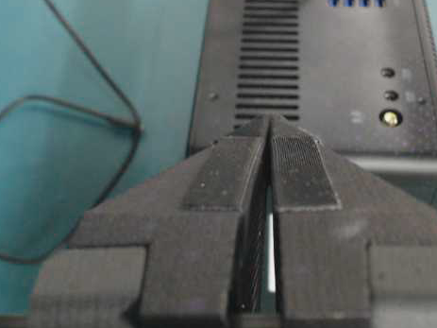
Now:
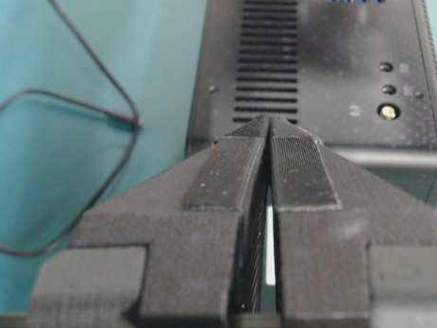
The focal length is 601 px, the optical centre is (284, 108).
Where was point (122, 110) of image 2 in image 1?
[123, 115]
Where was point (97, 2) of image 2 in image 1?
[98, 8]
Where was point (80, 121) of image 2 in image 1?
[81, 128]
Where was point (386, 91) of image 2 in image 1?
[388, 97]
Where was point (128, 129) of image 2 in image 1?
[129, 135]
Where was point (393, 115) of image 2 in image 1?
[395, 121]
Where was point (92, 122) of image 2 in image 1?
[94, 128]
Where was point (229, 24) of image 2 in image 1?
[230, 30]
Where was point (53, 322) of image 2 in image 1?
on the gripper
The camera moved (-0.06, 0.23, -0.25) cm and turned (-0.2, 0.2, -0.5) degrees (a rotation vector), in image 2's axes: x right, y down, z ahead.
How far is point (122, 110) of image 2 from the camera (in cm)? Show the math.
In image 1: (123, 115)
Lens distortion: small
With the camera's turn undone = (123, 115) rotated by (0.2, -0.2, 0.5) degrees = (121, 111)
Disparity in x = 121 - 122 = -1 px, too small to triangulate
Estimated depth ≈ 51.7 cm
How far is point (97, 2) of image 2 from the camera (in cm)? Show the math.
In image 1: (98, 8)
Lens distortion: small
With the camera's turn undone = (98, 8) rotated by (0.2, -0.2, 0.5) degrees = (96, 4)
Disparity in y = 4 - 2 = 2 px, too small to triangulate
Estimated depth ≈ 60.5 cm
